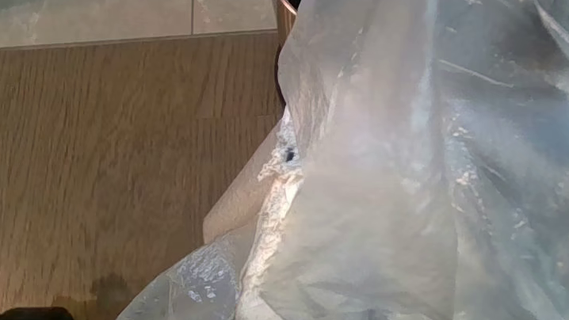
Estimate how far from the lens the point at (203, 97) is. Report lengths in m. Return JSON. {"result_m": 0.75}
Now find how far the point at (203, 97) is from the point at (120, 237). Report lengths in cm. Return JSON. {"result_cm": 22}
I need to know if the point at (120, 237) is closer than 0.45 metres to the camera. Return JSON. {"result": false}
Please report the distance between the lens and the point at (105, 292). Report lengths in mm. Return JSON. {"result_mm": 695}
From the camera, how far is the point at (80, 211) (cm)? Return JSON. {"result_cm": 72}
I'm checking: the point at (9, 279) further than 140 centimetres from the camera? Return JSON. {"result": false}
